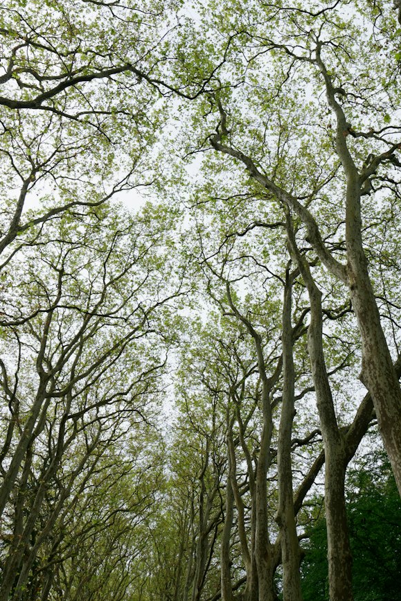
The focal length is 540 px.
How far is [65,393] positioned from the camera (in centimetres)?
1235

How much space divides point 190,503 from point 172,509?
4595 mm

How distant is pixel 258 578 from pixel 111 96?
9975mm

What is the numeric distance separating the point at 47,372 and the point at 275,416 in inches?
313

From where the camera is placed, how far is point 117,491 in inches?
845

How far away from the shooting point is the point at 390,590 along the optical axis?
1482 cm

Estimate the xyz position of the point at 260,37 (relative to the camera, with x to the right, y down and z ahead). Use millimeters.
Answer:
(1253, -5566, 10523)

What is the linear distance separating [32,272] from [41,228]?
131 cm

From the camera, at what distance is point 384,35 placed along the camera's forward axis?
9108 millimetres

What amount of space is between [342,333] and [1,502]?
27.8 ft

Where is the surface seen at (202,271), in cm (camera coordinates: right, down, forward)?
(7, -84, 1431)

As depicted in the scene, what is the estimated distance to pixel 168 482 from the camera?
23.6 m

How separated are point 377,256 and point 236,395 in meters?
5.84

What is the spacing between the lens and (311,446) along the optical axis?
15.9 m

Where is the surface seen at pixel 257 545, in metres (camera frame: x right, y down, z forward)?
(1.19, 4.86, 11.93)

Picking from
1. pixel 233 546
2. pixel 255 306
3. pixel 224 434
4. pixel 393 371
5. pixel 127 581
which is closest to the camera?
pixel 393 371

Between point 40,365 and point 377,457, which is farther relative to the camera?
point 377,457

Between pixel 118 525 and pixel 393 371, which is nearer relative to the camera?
pixel 393 371

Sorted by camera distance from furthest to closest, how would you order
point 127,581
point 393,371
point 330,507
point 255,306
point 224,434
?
1. point 127,581
2. point 224,434
3. point 255,306
4. point 330,507
5. point 393,371

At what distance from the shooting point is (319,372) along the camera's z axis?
331 inches

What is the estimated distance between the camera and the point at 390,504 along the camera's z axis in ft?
51.8

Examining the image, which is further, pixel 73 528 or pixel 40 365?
pixel 73 528

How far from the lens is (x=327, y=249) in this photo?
8414mm
